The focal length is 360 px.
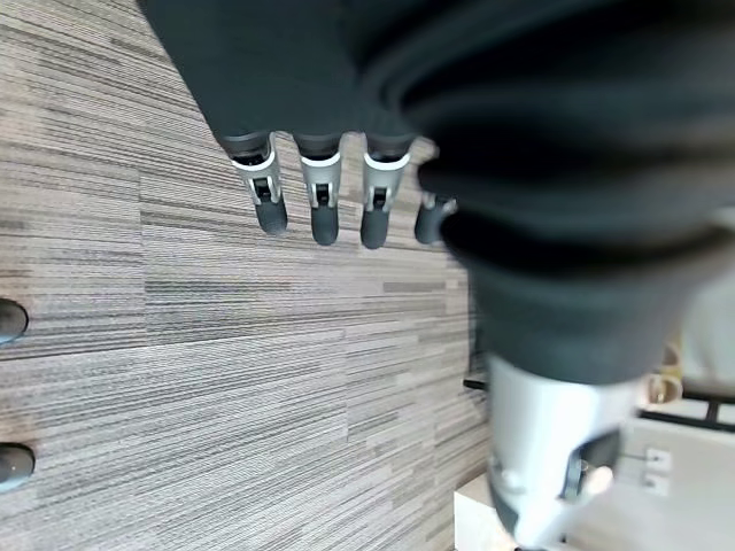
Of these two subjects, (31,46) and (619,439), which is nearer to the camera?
(619,439)

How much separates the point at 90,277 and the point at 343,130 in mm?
601

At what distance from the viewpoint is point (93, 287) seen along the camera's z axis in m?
0.525

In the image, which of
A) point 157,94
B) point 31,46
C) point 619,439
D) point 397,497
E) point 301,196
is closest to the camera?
point 619,439

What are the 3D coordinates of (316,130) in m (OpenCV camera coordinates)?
(-0.014, -0.039, 0.083)

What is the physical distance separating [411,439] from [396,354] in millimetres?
266

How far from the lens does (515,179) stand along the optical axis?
55mm

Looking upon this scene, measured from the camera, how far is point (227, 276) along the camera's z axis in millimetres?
668

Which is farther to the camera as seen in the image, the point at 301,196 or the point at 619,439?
the point at 301,196

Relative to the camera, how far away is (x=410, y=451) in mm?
1036

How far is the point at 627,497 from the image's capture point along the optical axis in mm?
1627

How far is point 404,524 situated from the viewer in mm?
1022

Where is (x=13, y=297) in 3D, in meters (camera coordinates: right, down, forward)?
(-0.477, 0.000, 0.462)

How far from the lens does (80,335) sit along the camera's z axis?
518mm

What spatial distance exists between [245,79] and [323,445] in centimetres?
85.7

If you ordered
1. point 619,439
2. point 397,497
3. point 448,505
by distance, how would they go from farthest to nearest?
point 448,505 → point 397,497 → point 619,439

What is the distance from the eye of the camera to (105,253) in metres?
0.531

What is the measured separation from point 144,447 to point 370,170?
26.00 inches

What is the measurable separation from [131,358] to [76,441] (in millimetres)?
133

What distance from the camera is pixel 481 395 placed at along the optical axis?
4.295 ft

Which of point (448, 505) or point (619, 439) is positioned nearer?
point (619, 439)

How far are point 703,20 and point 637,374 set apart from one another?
67 millimetres

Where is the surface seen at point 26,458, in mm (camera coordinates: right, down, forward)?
(-474, 219, 475)
